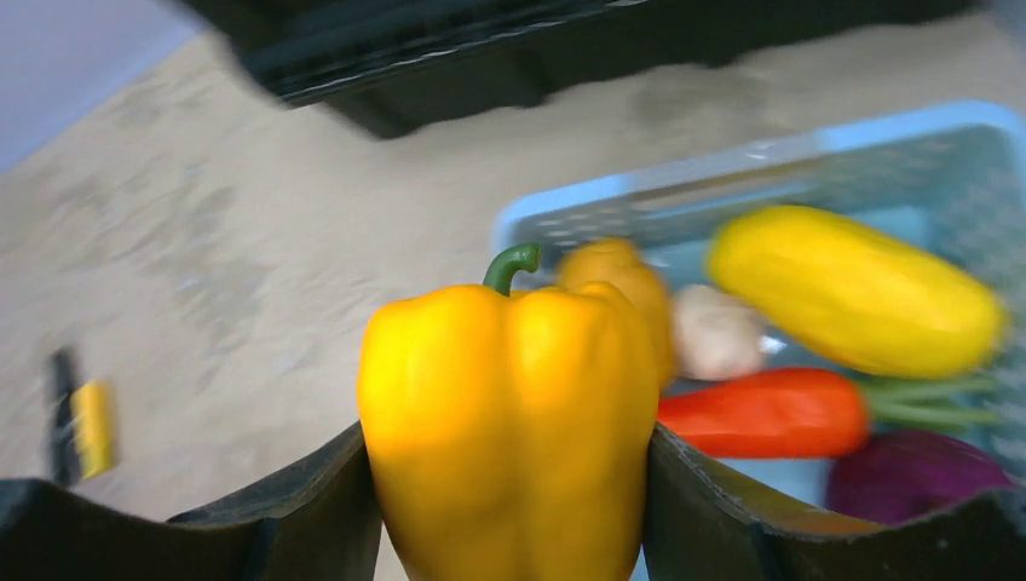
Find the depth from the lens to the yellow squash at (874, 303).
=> Approximately 0.213 meters
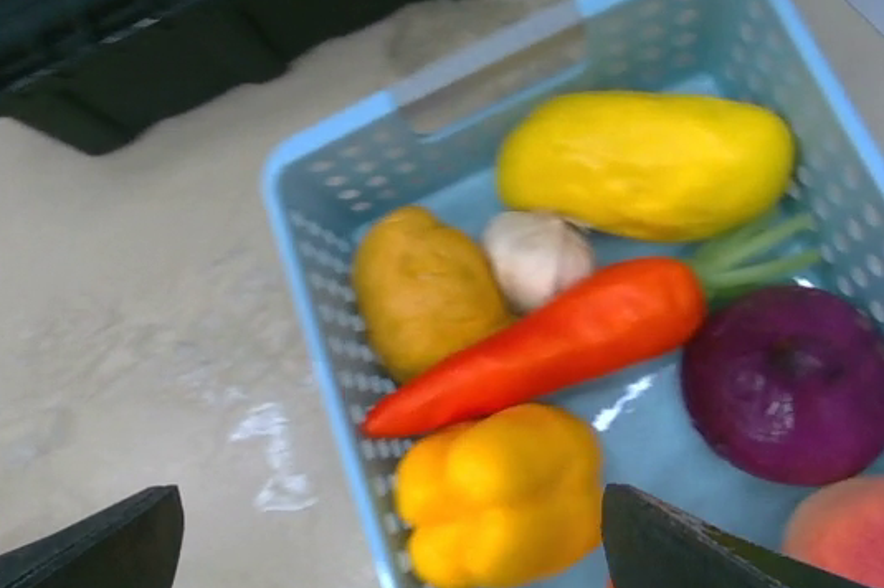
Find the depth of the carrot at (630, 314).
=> Approximately 0.280 meters
